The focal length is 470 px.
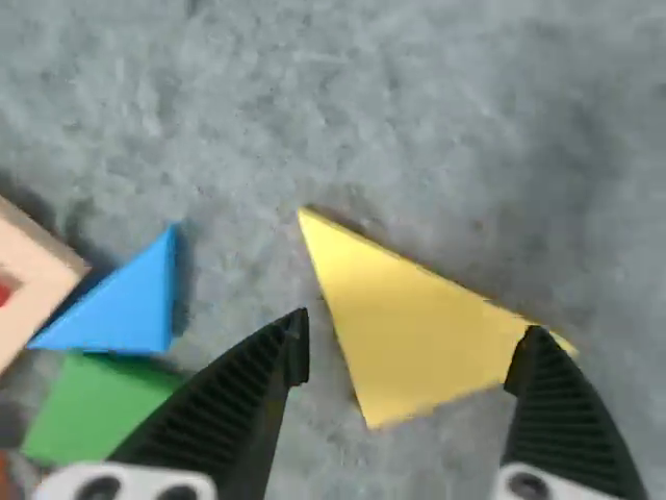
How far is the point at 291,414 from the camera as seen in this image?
0.147 meters

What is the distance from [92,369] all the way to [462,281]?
0.106 m

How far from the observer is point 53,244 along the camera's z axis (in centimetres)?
11.8

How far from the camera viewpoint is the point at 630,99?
13.5 centimetres

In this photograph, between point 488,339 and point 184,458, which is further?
point 488,339

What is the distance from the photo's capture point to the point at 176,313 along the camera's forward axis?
0.133 m

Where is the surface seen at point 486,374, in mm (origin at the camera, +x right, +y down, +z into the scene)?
(47, 39, 141)

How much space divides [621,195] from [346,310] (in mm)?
90

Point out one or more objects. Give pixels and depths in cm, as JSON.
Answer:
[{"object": "yellow triangle", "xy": [412, 313], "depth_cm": 13.2}]

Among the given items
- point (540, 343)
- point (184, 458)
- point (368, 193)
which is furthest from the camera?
point (368, 193)

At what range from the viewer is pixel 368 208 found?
133mm

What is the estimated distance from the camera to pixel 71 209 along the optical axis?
0.122 meters

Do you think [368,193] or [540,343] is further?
[368,193]

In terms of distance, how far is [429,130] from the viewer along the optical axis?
12.9cm

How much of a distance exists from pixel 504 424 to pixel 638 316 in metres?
0.056

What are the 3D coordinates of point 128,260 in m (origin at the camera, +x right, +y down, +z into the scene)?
(-0.053, 0.005, 0.127)

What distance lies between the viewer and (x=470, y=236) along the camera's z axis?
0.139 metres

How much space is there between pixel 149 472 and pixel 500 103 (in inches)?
4.70
